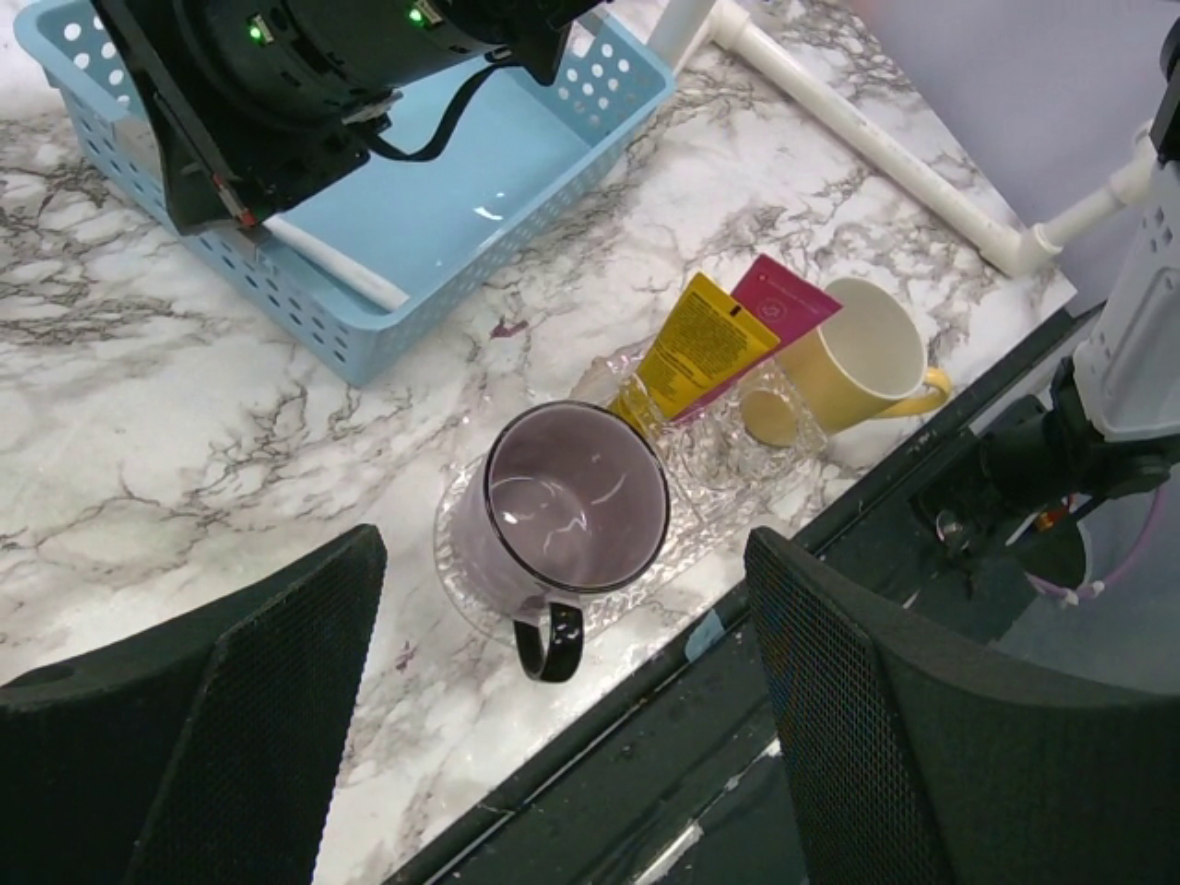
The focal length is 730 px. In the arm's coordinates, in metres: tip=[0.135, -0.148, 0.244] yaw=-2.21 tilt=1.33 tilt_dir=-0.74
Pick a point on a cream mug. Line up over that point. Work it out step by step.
Cream mug: at (845, 395)
Going straight down, the gripper lands at: (401, 683)
Gap right in the picture ≈ 0.212 m
Gap up in the picture ≈ 0.150 m
Picture right, in the arm's axes = (cos(yaw), sin(yaw)) = (cos(-2.21), sin(-2.21)) = (-0.597, -0.803)
Picture up, in the arm's axes = (-sin(yaw), cos(yaw)) = (0.803, -0.597)
Move = gap right × picture right + gap up × picture up = 0.212 × (-0.597, -0.803) + 0.150 × (0.803, -0.597) = (-0.006, -0.260) m
Goal = tip + move = (0.135, -0.148) + (-0.006, -0.260) = (0.129, -0.408) m
Distance to move = √((-0.006)² + (-0.260)²) = 0.260 m
Lined up already (within 0.02 m)? 0.260 ≥ 0.02, so no
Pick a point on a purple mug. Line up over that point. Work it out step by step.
Purple mug: at (563, 511)
Going straight down, the gripper lands at: (401, 683)
Gap right in the picture ≈ 0.076 m
Gap up in the picture ≈ 0.092 m
Picture right, in the arm's axes = (cos(yaw), sin(yaw)) = (cos(-2.21), sin(-2.21)) = (-0.597, -0.803)
Picture up, in the arm's axes = (-sin(yaw), cos(yaw)) = (0.803, -0.597)
Move = gap right × picture right + gap up × picture up = 0.076 × (-0.597, -0.803) + 0.092 × (0.803, -0.597) = (0.029, -0.116) m
Goal = tip + move = (0.135, -0.148) + (0.029, -0.116) = (0.164, -0.264) m
Distance to move = √(0.029² + (-0.116)²) = 0.120 m
Lined up already (within 0.02 m)? 0.120 ≥ 0.02, so no
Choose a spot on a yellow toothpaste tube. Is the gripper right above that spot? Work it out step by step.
Yellow toothpaste tube: at (710, 340)
Going straight down, the gripper lands at: (401, 683)
Gap right in the picture ≈ 0.103 m
Gap up in the picture ≈ 0.136 m
Picture right, in the arm's axes = (cos(yaw), sin(yaw)) = (cos(-2.21), sin(-2.21)) = (-0.597, -0.803)
Picture up, in the arm's axes = (-sin(yaw), cos(yaw)) = (0.803, -0.597)
Move = gap right × picture right + gap up × picture up = 0.103 × (-0.597, -0.803) + 0.136 × (0.803, -0.597) = (0.048, -0.164) m
Goal = tip + move = (0.135, -0.148) + (0.048, -0.164) = (0.183, -0.312) m
Distance to move = √(0.048² + (-0.164)²) = 0.171 m
Lined up (within 0.02 m)? 0.171 ≥ 0.02, so no
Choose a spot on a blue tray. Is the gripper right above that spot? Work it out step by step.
Blue tray: at (436, 225)
Going straight down, the gripper lands at: (401, 683)
Gap right in the picture ≈ -0.009 m (as if seen from straight overhead; perspective puts the point's pixel right of the landing spot)
Gap up in the picture ≈ 0.274 m
Picture right, in the arm's axes = (cos(yaw), sin(yaw)) = (cos(-2.21), sin(-2.21)) = (-0.597, -0.803)
Picture up, in the arm's axes = (-sin(yaw), cos(yaw)) = (0.803, -0.597)
Move = gap right × picture right + gap up × picture up = -0.009 × (-0.597, -0.803) + 0.274 × (0.803, -0.597) = (0.225, -0.156) m
Goal = tip + move = (0.135, -0.148) + (0.225, -0.156) = (0.360, -0.304) m
Distance to move = √(0.225² + (-0.156)²) = 0.274 m
Lined up (within 0.02 m)? 0.274 ≥ 0.02, so no
